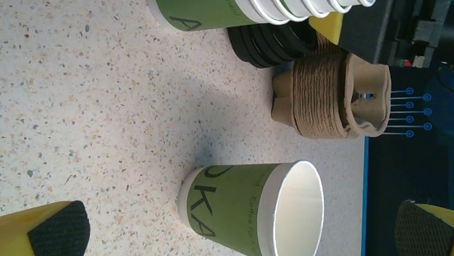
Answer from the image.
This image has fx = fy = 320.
Grasp planning: width of the green paper cup at (262, 210) (mm)? Answer in a sentence.
That'd be about 74 mm.
How far away does the green paper cup at (262, 210) sit from the point where this was shot (mm)? Tell me briefly.
About 228 mm from the camera.
Tell me the actual length of the green paper cup at (262, 210). I need it in mm. Tell me briefly.
Estimated 125 mm.
